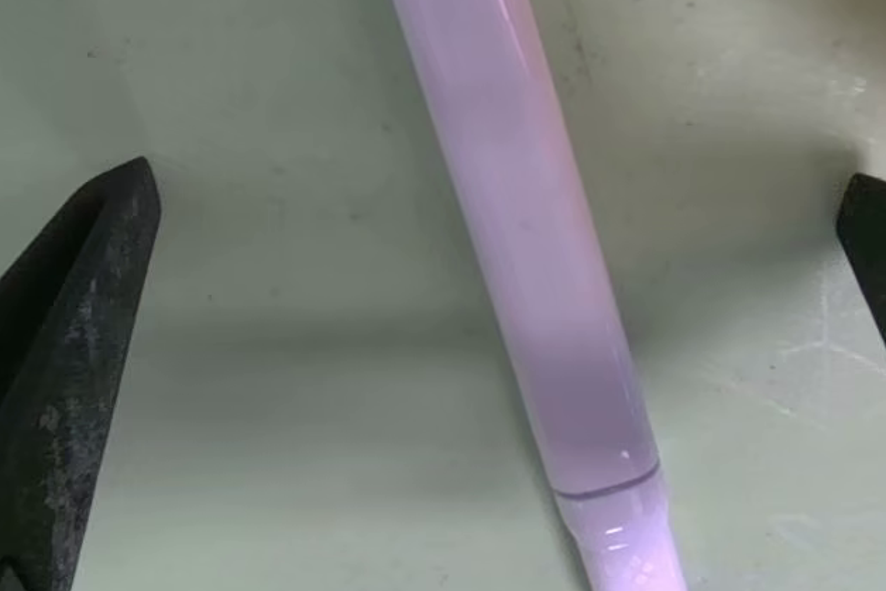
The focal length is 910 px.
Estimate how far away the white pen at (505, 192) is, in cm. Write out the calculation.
Real span ≈ 1.5 cm
Opposite edges: (461, 206), (577, 172)
Apparent span = √((577 - 461)² + (206 - 172)²) = 121 px
Depth = focal length × real span / apparent span = 910 × 1.5 / 121 = 11.3 cm
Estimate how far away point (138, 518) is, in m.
0.143
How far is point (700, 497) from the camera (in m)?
0.143
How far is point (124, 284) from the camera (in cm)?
10.8
